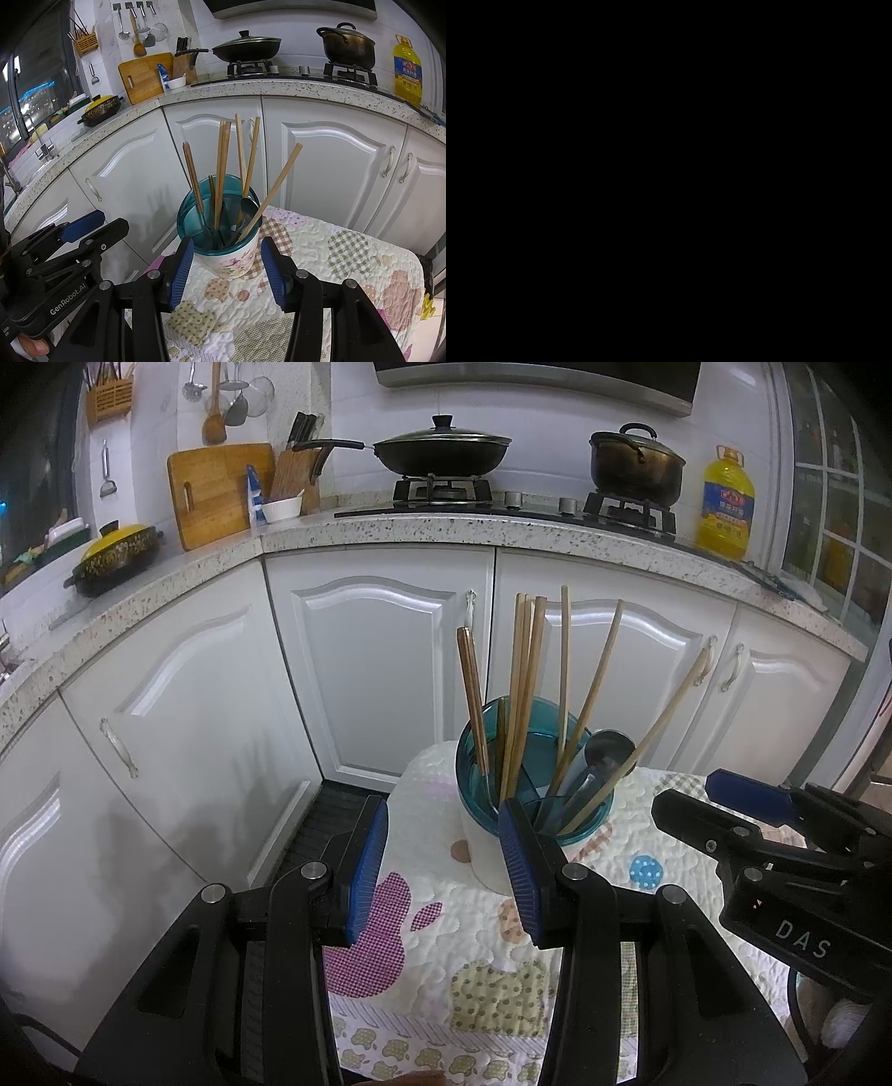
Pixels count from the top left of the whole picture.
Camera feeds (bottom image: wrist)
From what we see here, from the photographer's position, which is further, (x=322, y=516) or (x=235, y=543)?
(x=322, y=516)

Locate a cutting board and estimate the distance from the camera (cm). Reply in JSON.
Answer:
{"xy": [215, 493], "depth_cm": 58.7}

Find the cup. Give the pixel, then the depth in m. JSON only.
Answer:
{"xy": [491, 863], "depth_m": 0.250}

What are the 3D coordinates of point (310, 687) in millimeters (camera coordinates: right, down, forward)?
(-307, -90, 758)

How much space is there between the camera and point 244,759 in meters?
0.625

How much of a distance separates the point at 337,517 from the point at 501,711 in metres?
0.527

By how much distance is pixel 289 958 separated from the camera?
0.050 metres

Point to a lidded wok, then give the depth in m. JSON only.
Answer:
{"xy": [441, 454], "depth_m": 0.547}

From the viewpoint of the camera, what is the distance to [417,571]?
527 mm

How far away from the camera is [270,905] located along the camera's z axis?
63 mm

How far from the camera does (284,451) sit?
656 mm

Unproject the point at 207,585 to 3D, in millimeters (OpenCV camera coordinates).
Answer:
(-388, -234, 441)

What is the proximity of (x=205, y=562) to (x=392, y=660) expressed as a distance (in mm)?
399

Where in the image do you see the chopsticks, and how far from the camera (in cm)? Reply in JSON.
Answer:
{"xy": [527, 697], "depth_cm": 26.4}

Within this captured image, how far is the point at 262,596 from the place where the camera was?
585mm

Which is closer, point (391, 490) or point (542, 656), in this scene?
point (542, 656)

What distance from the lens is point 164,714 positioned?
406 mm

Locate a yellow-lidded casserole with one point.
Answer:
(115, 554)

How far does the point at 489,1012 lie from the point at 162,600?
23.91 inches

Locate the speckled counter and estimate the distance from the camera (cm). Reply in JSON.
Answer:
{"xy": [425, 530], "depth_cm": 45.8}

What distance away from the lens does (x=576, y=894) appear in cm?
6.9

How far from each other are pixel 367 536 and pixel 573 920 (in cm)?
56.2

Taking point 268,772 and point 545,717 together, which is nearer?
point 545,717
